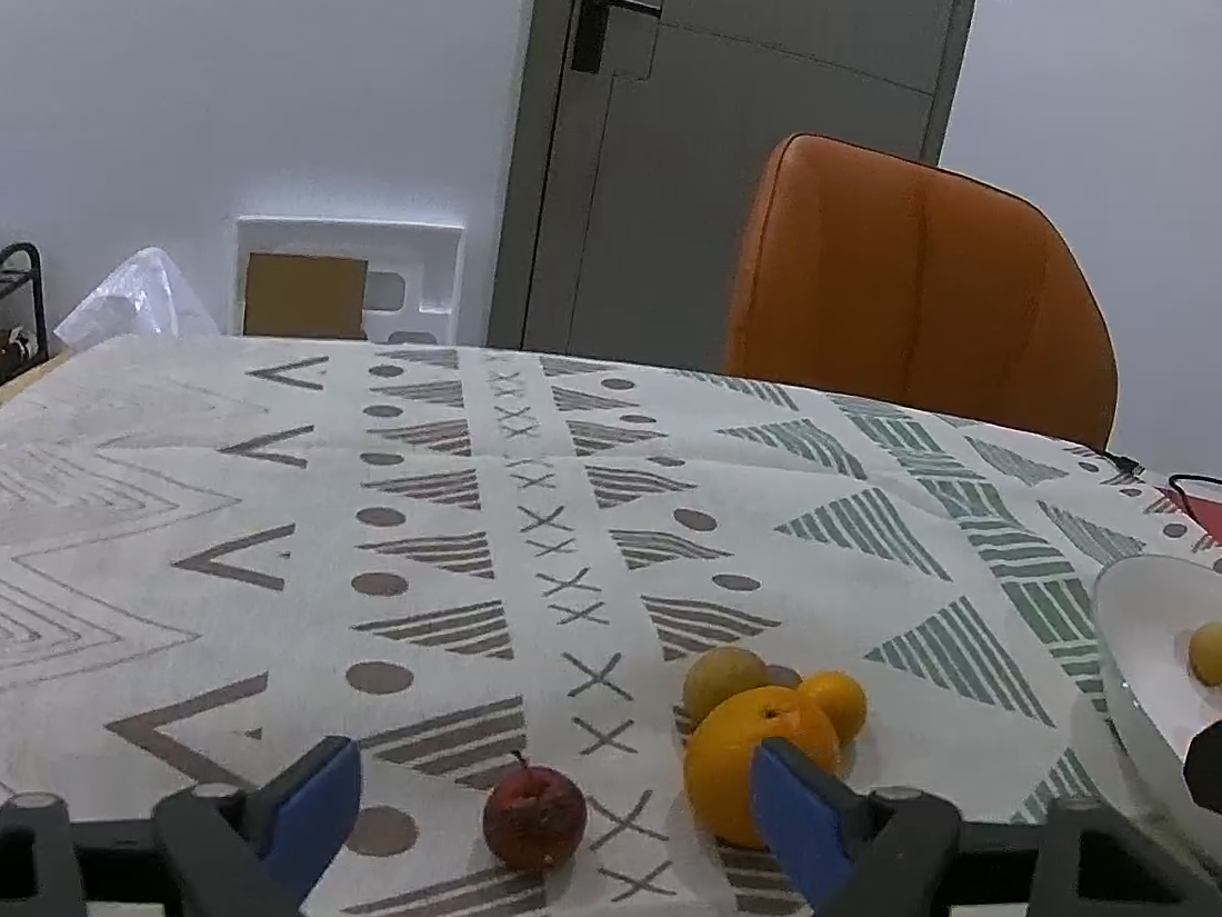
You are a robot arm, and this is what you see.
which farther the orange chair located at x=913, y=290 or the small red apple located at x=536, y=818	orange chair
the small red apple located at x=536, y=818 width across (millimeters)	25
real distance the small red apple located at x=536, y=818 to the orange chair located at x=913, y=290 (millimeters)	737
